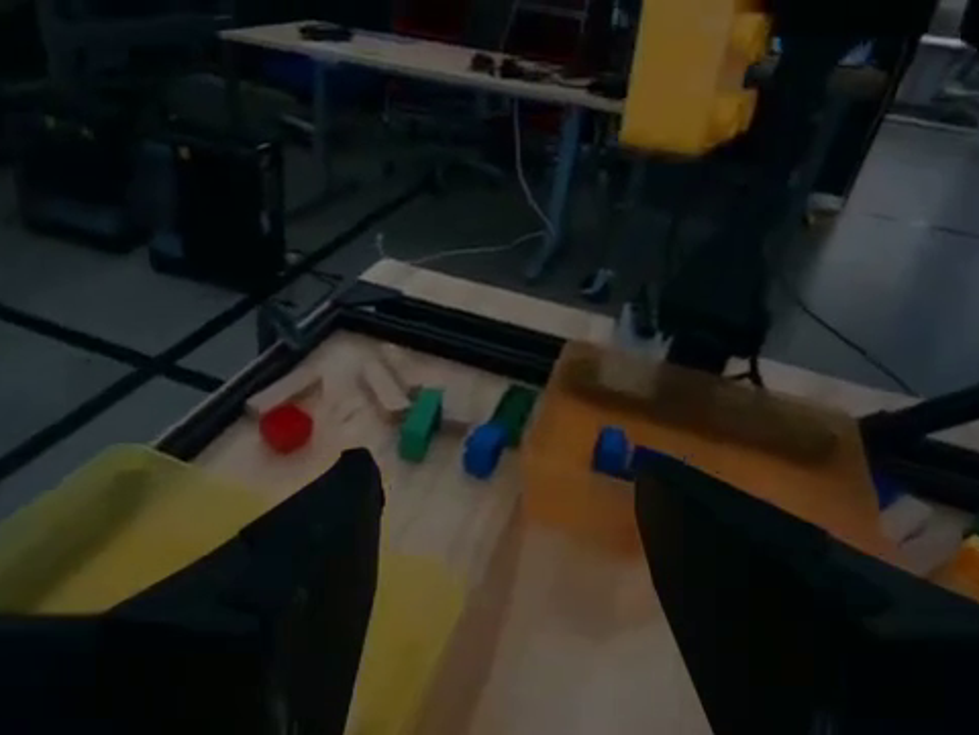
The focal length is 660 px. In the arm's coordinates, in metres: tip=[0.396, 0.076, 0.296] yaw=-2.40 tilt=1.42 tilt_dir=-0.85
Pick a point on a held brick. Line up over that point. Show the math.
Held brick: at (688, 74)
Spot straight below the gripper: below the image
Gap right in the image ~ 0.034 m
Gap up in the image ~ 0.073 m
Image right, in the arm's axes = (cos(yaw), sin(yaw)) = (cos(-2.40), sin(-2.40)) = (-0.737, -0.675)
Image up, in the arm's axes = (-sin(yaw), cos(yaw)) = (0.675, -0.737)
Move = gap right * image right + gap up * image up = 0.034 * (-0.737, -0.675) + 0.073 * (0.675, -0.737) = (0.024, -0.077) m
New position = tip + move = (0.396, 0.076) + (0.024, -0.077) = (0.420, -0.001) m
Distance to move = sqrt(0.024**2 + (-0.077)**2) = 0.081 m
Lined up before moving (within 0.02 m)? 0.081 >= 0.02, so no
